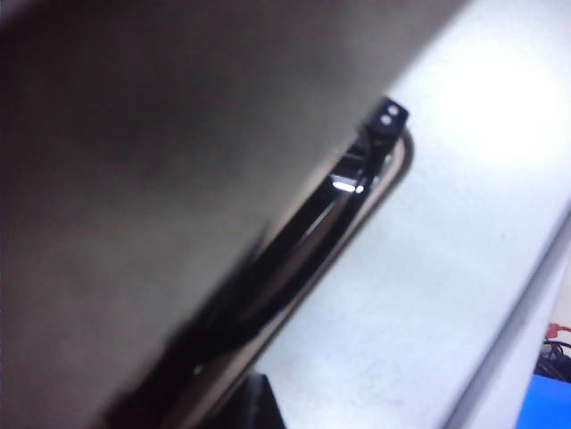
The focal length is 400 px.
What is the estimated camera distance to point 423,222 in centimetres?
12.7

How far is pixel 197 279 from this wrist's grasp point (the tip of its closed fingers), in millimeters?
31

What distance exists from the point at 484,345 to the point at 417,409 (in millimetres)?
30

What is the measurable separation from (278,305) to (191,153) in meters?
0.048

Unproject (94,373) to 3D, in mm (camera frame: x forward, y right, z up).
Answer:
(102, -50, -39)

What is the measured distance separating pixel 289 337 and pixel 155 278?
1.59 inches

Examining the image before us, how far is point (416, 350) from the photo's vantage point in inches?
4.78

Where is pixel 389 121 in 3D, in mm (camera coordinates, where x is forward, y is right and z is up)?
(129, 31, 30)

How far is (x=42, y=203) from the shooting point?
3.82 inches

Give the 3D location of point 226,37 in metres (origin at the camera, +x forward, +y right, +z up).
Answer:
(0.111, -0.018, 0.049)

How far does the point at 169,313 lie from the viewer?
4.25 inches

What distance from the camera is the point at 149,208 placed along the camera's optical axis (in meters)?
0.105

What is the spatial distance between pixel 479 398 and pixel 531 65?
0.113 metres

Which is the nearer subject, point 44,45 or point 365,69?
point 44,45

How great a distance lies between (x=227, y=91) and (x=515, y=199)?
3.95 inches

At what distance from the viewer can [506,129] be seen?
13.8 centimetres

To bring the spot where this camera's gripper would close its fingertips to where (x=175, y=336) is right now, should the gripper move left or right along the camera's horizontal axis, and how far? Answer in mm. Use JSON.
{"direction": "left", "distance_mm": 22}

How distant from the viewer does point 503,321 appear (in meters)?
0.132

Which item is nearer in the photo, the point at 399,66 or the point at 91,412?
the point at 91,412

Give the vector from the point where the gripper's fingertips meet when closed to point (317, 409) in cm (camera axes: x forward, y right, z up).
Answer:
(1.6, 1.6, -1.5)

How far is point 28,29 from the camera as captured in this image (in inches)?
3.73

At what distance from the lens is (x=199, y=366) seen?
0.109 meters

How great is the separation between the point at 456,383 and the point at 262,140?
9.4 centimetres
